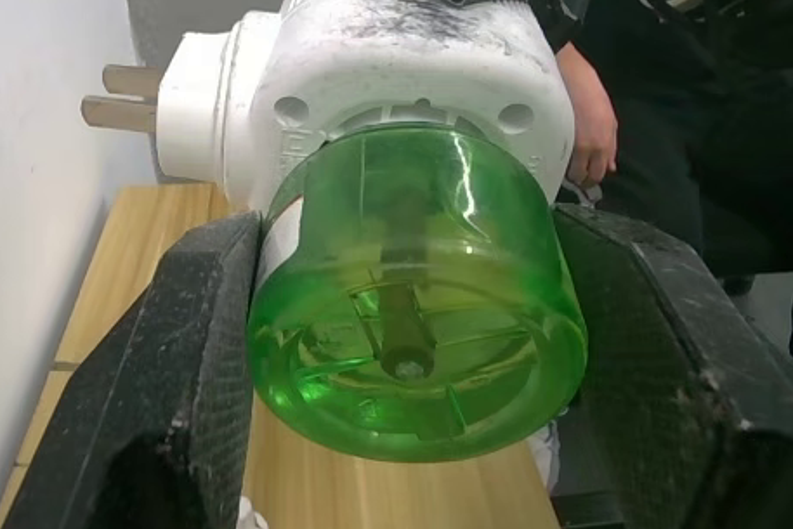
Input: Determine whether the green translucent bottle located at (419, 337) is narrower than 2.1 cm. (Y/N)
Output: N
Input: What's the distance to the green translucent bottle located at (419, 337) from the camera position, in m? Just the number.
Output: 0.080
